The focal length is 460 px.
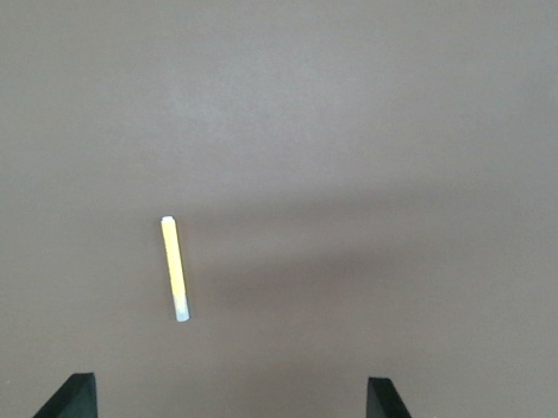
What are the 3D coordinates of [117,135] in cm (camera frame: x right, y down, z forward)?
(-19.4, -8.8, 54.8)

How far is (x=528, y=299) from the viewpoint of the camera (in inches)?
23.32

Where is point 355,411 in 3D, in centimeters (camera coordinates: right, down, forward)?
(10.0, 26.8, 60.3)

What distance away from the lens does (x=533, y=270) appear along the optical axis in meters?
0.588

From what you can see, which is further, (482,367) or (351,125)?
(482,367)

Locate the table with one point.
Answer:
(230, 388)

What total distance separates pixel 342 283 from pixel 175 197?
233 mm

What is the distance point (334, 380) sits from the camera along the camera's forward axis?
0.597 m

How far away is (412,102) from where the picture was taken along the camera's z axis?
0.556 meters

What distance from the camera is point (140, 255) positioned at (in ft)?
1.861

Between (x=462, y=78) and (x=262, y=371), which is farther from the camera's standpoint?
(x=262, y=371)

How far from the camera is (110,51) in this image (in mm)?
536

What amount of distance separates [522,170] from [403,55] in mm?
204

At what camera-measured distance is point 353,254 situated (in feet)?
1.894

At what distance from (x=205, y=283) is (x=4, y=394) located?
30.7cm

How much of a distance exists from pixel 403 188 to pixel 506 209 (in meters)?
0.132

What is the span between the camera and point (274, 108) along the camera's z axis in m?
0.551
